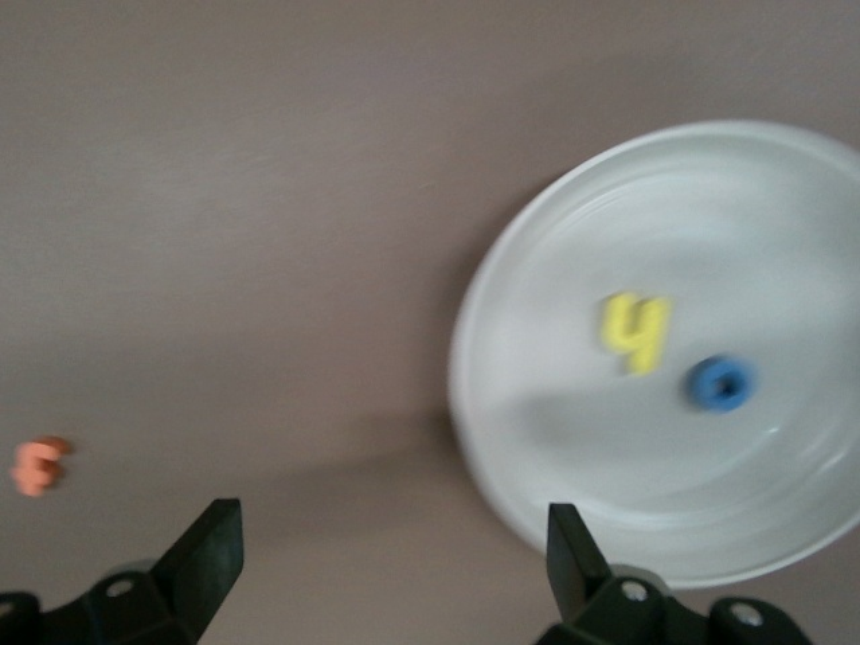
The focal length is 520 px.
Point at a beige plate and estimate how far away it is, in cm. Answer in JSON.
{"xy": [672, 350], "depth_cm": 23.3}
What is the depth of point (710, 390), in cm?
23.2
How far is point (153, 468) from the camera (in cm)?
26.5
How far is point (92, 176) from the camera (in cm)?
23.6
